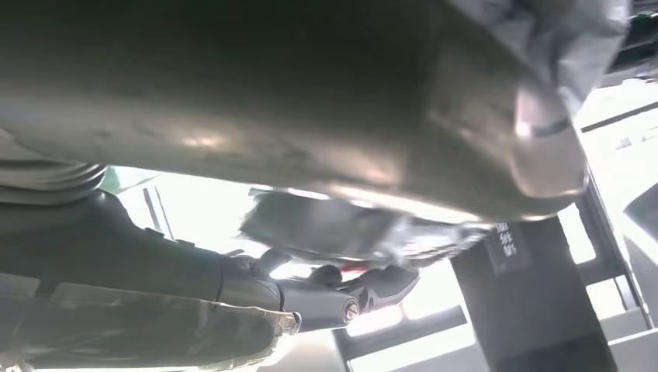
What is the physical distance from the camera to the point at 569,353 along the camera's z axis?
364 mm

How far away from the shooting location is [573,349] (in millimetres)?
363
